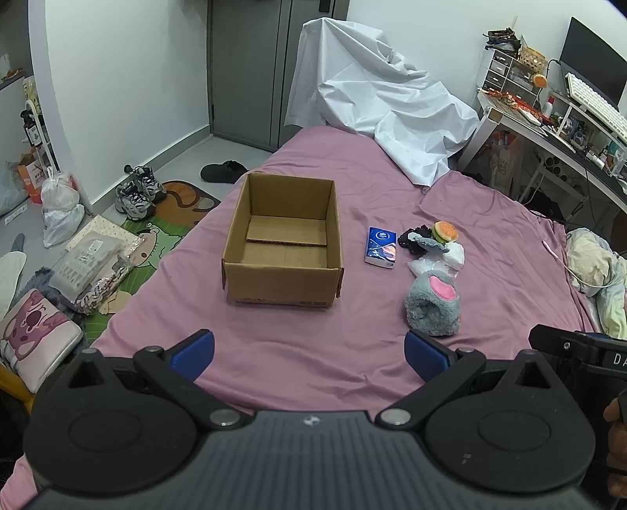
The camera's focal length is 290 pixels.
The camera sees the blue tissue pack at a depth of 19.0 in.
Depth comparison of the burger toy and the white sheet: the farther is the white sheet.
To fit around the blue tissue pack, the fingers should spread 2.0 in.
